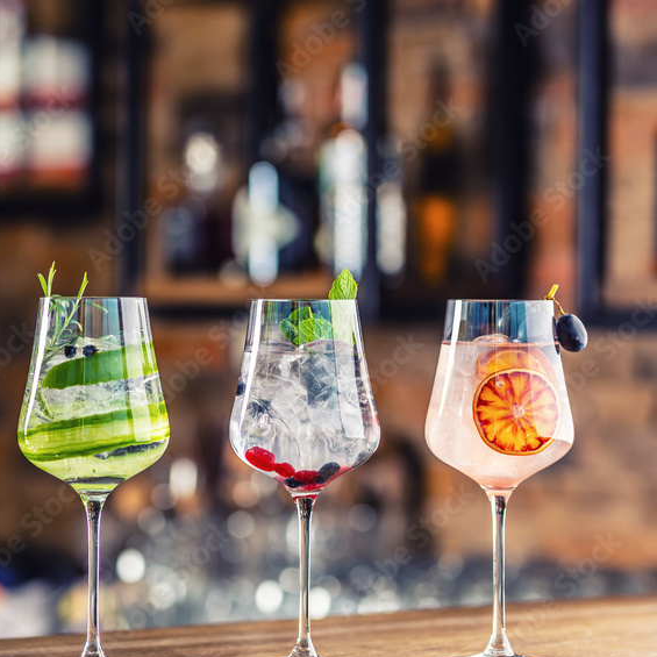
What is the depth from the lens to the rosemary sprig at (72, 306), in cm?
173.3
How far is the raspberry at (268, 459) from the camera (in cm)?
176.4
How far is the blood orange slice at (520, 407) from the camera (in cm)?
176.8
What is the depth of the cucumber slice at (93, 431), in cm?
172.6
